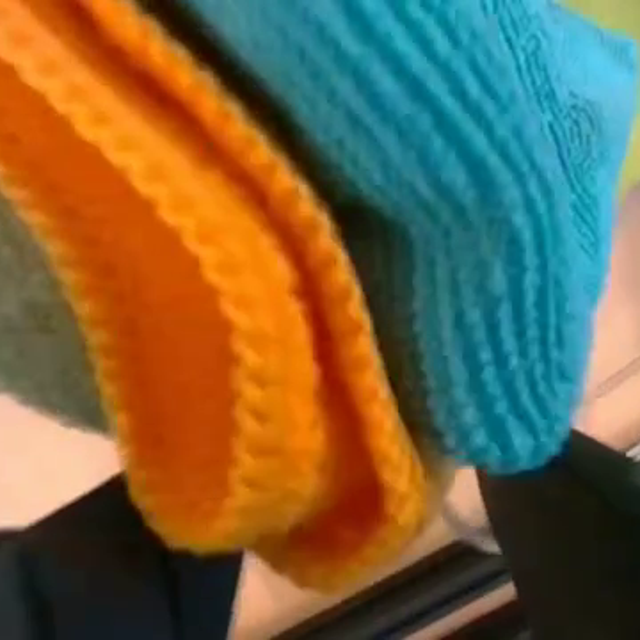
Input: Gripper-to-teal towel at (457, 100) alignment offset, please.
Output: Right: 0.4 cm, up: 5.6 cm.
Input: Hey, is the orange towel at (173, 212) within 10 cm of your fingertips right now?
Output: Yes.
